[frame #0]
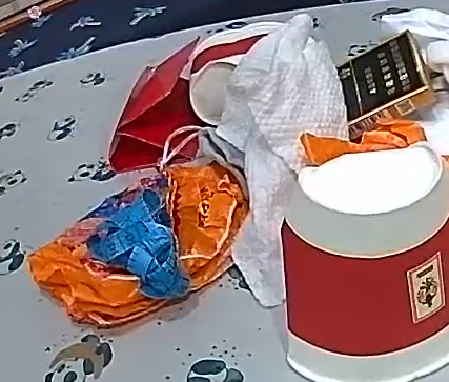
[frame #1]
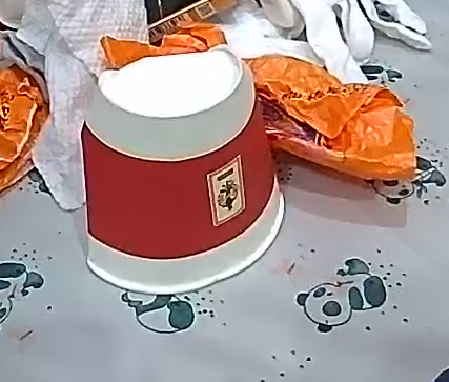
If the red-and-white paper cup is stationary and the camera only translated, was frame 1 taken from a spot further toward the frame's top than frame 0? no
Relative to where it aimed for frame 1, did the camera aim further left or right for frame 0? left
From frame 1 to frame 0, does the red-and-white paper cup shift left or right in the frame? right
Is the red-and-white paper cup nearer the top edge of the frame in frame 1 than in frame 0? yes
